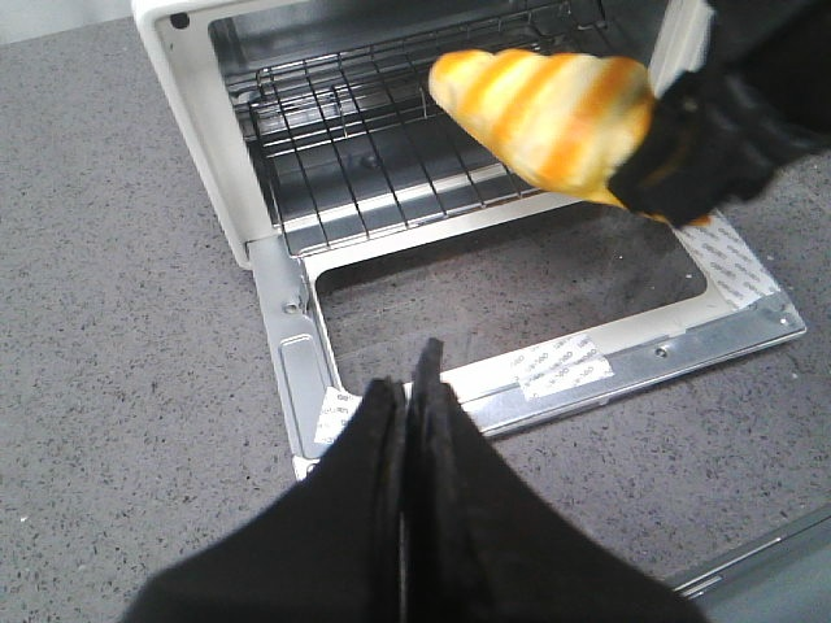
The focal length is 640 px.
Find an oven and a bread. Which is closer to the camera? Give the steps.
Oven: pixel (368, 214), depth ~ 40.4 cm
Bread: pixel (561, 117), depth ~ 29.1 cm
Comparison: 29.1 < 40.4
Closer: bread
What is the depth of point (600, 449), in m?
0.350
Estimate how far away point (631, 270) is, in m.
0.421
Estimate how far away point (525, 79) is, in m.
0.304
